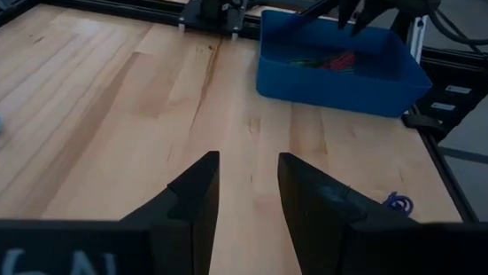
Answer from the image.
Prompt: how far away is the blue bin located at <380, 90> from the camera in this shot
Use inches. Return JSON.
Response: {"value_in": 16.3}

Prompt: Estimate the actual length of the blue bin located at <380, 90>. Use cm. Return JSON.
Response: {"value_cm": 27.2}

